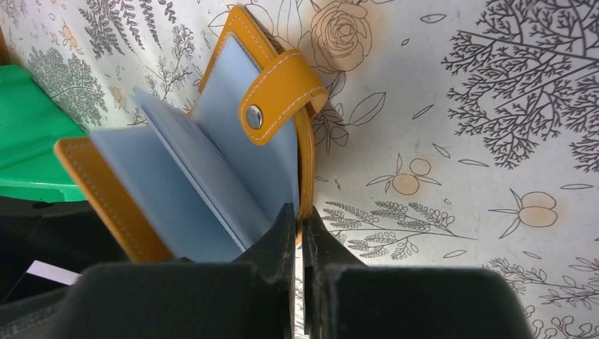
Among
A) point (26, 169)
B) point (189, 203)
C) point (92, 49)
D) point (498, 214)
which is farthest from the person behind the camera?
point (26, 169)

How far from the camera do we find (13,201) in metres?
0.156

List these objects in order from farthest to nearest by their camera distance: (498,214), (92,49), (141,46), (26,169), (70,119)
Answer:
(70,119) → (26,169) → (92,49) → (141,46) → (498,214)

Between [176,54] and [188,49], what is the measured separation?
1.1 centimetres

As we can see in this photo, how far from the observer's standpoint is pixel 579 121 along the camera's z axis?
91mm

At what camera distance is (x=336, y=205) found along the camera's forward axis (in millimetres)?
160

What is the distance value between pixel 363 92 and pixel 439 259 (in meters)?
0.084

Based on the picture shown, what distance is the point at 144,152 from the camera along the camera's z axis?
0.139m

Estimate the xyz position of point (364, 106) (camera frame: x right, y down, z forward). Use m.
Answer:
(0.026, -0.027, 0.127)

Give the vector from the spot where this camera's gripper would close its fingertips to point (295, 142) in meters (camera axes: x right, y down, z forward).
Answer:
(-0.002, -0.031, -0.021)

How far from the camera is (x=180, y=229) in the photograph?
5.33 inches

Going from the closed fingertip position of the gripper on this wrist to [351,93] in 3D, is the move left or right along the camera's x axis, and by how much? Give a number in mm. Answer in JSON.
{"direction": "right", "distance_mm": 21}

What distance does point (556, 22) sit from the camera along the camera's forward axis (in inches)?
3.32

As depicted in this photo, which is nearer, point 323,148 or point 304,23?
point 304,23

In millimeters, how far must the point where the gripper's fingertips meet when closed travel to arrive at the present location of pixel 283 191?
13

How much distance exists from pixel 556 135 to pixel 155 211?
15.1 cm

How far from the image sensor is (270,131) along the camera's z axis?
4.68 inches

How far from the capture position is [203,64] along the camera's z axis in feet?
0.548

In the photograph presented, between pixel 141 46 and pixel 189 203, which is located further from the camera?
pixel 141 46

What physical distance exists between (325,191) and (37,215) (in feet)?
0.475

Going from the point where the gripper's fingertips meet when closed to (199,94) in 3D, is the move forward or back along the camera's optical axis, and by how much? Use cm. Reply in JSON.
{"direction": "forward", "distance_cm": 3.0}

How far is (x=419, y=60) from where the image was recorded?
10.8 cm

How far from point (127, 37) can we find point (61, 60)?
0.365 ft

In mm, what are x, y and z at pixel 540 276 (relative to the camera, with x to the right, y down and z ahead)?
(93, 41, 118)

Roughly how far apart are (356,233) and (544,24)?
11.3 cm

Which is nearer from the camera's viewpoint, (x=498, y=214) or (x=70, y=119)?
(x=498, y=214)

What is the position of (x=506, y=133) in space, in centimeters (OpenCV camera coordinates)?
(6.9, -1.4, 10.3)
